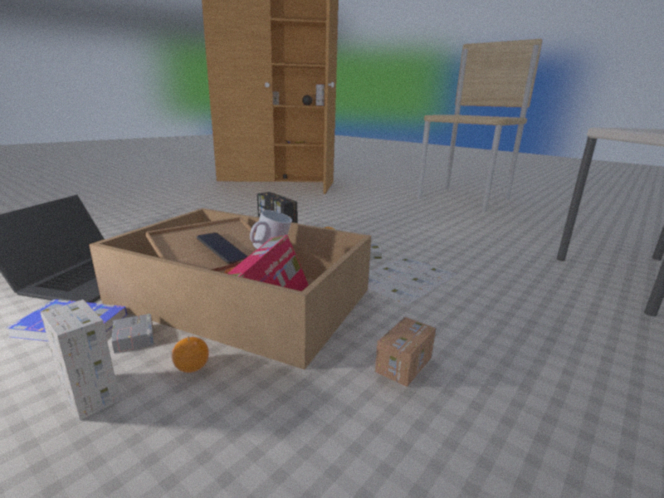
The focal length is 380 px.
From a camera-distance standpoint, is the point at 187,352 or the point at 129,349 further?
the point at 129,349

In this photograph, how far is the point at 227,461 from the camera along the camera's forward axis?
584mm

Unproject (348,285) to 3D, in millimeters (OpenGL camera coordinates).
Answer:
(40, -92, -953)

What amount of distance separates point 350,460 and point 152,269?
0.597 metres

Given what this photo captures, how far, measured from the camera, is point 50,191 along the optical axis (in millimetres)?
2169

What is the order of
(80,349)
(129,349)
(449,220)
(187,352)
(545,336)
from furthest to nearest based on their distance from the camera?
(449,220), (545,336), (129,349), (187,352), (80,349)

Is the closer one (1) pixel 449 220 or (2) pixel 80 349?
(2) pixel 80 349

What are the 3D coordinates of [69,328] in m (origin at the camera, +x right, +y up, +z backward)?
(-0.417, -0.126, -0.608)

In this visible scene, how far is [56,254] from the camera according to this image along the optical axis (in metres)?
1.168

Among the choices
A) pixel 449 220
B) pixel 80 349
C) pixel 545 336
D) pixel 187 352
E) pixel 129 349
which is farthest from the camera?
pixel 449 220

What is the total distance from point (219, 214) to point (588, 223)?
1708 millimetres

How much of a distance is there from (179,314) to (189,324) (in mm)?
35

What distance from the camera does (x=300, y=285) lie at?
3.249 ft

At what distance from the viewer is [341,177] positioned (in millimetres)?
2816

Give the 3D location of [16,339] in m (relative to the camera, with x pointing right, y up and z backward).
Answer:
(-0.708, -0.202, -0.859)

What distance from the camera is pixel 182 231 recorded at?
107.3cm

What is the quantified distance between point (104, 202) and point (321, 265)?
142.5cm

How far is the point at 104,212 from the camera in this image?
1.812m

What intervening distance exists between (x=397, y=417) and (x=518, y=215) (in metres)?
1.599

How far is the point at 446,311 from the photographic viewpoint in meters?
1.024

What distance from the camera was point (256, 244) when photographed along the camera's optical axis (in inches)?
40.92

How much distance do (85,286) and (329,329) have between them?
719 millimetres
